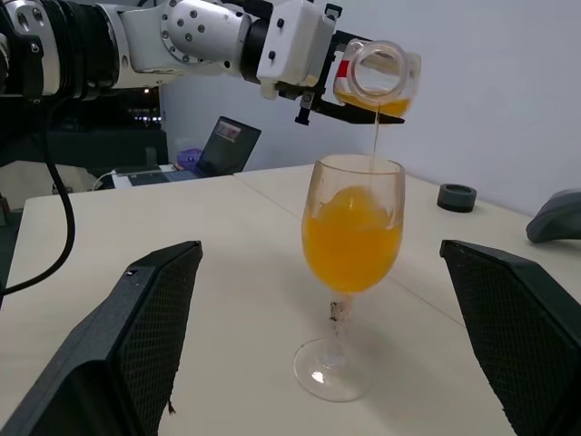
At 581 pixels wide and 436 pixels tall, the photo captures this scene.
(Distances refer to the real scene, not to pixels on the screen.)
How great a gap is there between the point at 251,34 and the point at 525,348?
10.47 inches

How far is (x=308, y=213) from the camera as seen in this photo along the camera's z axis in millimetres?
237

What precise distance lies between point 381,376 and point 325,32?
0.861 ft

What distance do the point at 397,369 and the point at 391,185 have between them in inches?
6.59

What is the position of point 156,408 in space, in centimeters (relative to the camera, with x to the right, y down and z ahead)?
(-2.6, 3.8, 7.0)

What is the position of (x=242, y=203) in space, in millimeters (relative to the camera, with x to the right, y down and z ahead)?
(-76, -26, 633)

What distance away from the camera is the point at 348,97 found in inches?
9.88

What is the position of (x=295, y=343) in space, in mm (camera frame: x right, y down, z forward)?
(9, 112, 317)

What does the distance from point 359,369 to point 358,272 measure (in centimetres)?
11.1

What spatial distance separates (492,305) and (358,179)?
0.137 m

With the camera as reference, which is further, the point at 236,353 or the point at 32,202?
the point at 32,202

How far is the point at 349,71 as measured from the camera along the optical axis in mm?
239

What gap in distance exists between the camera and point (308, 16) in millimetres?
230

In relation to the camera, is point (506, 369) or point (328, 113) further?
point (328, 113)

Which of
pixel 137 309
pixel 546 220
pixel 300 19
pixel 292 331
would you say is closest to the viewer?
pixel 137 309

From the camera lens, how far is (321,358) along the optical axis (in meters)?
0.301

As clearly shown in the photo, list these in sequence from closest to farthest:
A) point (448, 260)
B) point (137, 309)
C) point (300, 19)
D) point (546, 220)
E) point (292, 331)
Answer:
point (137, 309)
point (448, 260)
point (300, 19)
point (292, 331)
point (546, 220)

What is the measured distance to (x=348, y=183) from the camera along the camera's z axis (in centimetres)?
21.1

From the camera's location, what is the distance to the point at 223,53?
27.1cm

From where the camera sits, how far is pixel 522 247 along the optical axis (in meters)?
0.508

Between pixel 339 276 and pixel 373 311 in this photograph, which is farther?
pixel 373 311

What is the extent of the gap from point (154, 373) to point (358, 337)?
0.933 ft

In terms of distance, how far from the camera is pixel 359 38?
244mm
